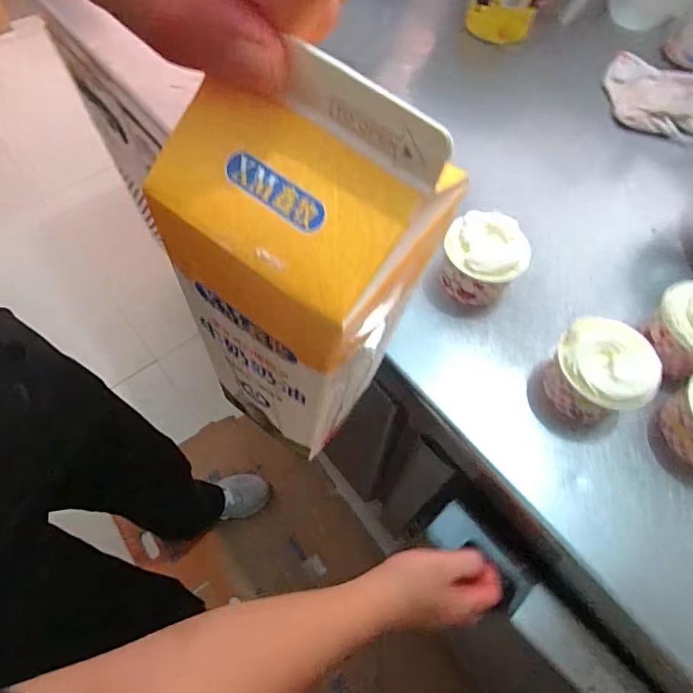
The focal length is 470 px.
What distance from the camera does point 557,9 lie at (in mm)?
759

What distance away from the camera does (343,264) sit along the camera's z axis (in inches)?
4.69

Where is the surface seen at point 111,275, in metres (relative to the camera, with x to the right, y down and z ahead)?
(-0.766, -0.232, 1.523)

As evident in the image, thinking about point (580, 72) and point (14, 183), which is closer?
point (580, 72)

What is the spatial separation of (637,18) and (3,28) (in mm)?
2347

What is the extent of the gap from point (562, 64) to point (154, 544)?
1275mm

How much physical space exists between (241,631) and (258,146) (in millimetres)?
301

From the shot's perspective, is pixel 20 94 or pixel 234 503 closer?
pixel 234 503

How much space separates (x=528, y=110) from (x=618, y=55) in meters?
0.151

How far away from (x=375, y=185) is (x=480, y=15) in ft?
2.454

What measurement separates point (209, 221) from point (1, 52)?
2644 millimetres

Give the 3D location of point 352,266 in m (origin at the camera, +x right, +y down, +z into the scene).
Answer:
(0.002, -0.020, 0.119)

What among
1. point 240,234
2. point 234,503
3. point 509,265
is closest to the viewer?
point 240,234

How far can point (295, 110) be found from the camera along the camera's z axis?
121 mm

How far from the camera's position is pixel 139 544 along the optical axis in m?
1.094

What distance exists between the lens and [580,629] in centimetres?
39.9

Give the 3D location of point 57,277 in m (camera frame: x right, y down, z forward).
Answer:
(-0.930, -0.222, 1.503)

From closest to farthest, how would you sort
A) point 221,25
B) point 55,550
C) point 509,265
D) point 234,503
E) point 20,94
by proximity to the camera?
point 221,25 → point 509,265 → point 55,550 → point 234,503 → point 20,94

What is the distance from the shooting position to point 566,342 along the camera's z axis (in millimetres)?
401

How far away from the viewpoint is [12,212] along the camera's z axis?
155.2cm

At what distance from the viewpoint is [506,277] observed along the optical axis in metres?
0.434

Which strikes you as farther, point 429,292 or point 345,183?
point 429,292

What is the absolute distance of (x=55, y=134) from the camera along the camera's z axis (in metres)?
2.126
